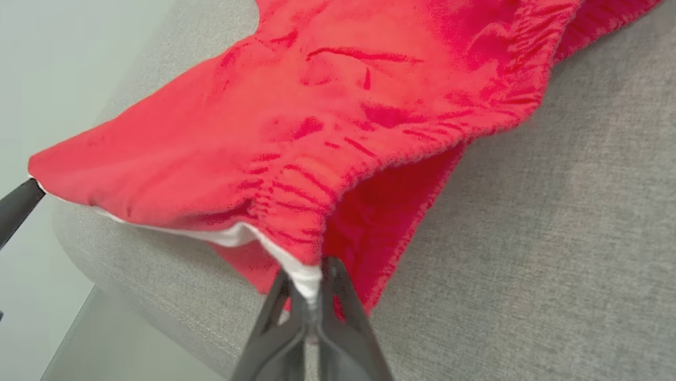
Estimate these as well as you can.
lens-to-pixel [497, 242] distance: 6.3 in
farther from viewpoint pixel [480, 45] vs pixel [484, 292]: Pixel [480, 45]
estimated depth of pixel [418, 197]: 6.6 in
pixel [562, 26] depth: 5.8 in
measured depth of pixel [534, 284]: 5.8 in
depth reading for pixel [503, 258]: 6.2 in
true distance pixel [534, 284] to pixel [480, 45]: 3.8 in
